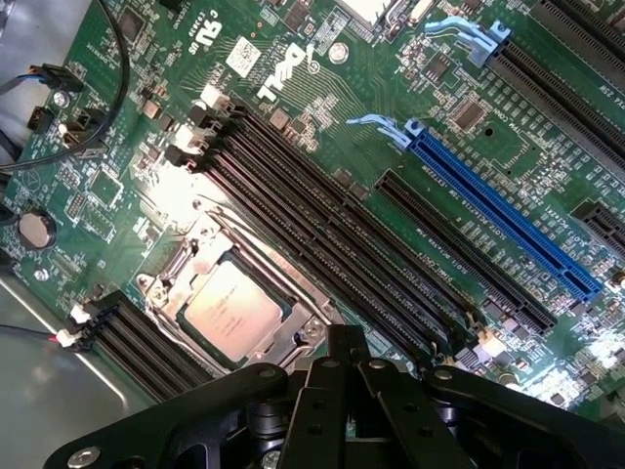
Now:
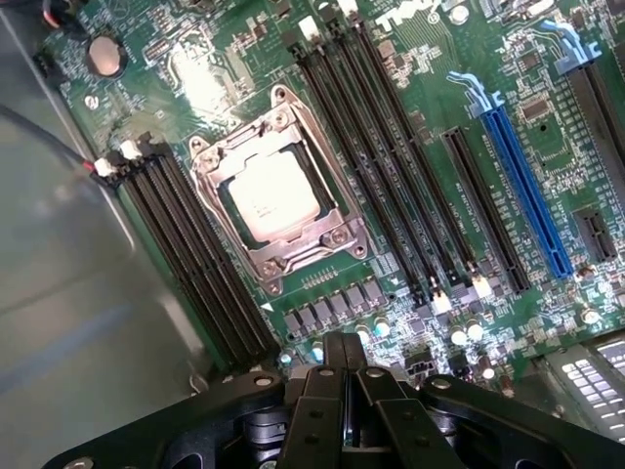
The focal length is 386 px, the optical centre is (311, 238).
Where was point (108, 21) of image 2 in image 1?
[28, 196]
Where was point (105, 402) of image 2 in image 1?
out of view
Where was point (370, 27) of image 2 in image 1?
[255, 104]
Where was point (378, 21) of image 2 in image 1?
[260, 95]
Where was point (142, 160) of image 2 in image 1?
[96, 319]
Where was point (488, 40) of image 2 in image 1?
[382, 65]
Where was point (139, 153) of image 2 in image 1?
[88, 316]
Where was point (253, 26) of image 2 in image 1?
[147, 150]
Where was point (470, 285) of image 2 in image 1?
[475, 345]
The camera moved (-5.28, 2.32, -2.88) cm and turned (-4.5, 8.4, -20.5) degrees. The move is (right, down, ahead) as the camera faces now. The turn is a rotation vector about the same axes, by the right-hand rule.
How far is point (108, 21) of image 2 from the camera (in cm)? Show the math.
Same point in image 1: (28, 196)
Lens distortion: small
Without the rotation = (28, 196) rotated by (4.5, -8.4, 20.5) degrees = (-32, 35)
Shift in x = -32 - 108 = -140 px
Pixels from centre = -32 - 311 = -343 px
Depth = (focal length * move right - pixels from centre * move ahead) / shift = (386 * (-5.28) - (-343) * (-2.88)) / (-140) = (-2038.08 - 987.84) / (-140) = -3025.92 / (-140) = 21.6 cm
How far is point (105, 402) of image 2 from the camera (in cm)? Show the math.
Same point in image 1: out of view, so can't triangulate
Depth ~ 17.8 cm
